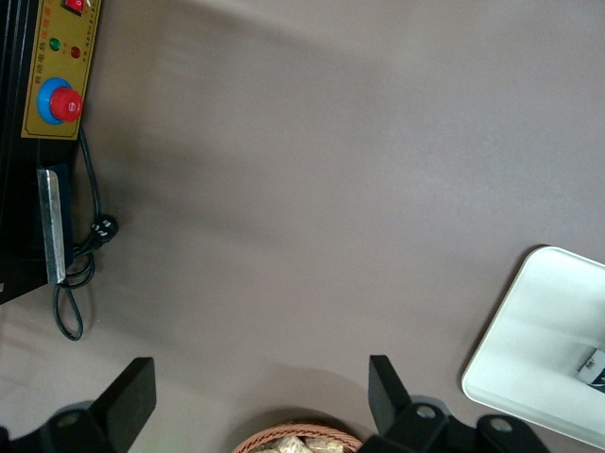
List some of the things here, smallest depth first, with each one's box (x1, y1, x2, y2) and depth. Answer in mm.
- black yellow control box: [21, 0, 101, 140]; 422 mm
- white plastic tray: [462, 247, 605, 449]; 521 mm
- brown wicker basket: [232, 422, 362, 453]; 540 mm

